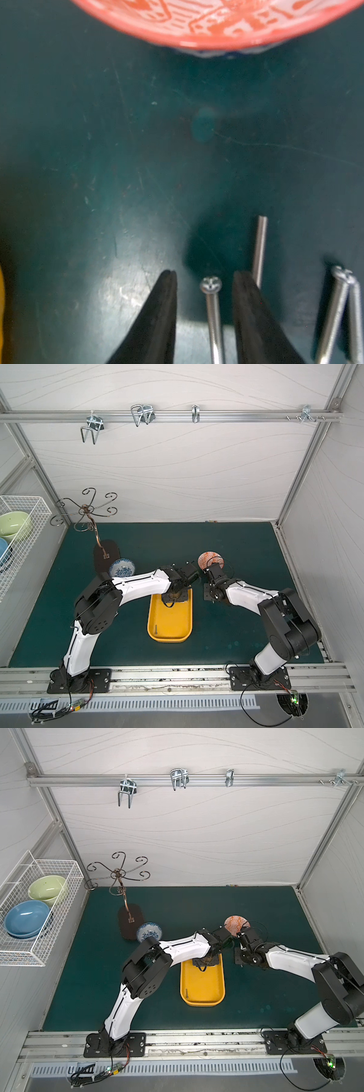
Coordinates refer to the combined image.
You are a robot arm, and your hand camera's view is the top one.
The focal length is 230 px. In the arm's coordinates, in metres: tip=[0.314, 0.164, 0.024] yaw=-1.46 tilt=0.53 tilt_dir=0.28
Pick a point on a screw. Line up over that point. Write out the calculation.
Screw: pixel (214, 316)
Going straight down, the gripper lands at: (202, 273)
Error right in the image ≈ 0.005 m
Error up in the image ≈ -0.017 m
Image right, in the arm's axes = (cos(yaw), sin(yaw)) = (cos(-1.46), sin(-1.46)) = (0.111, -0.994)
Image up, in the arm's axes = (-sin(yaw), cos(yaw)) = (0.994, 0.111)
Move = error right × image right + error up × image up = 0.005 × (0.111, -0.994) + (-0.017) × (0.994, 0.111) = (-0.016, -0.007) m
Target = tip + move = (0.314, 0.164) + (-0.016, -0.007) = (0.298, 0.157) m
Length of the move = √((-0.016)² + (-0.007)²) = 0.017 m
Lined up to begin with (within 0.02 m)? 0.017 < 0.02, so yes
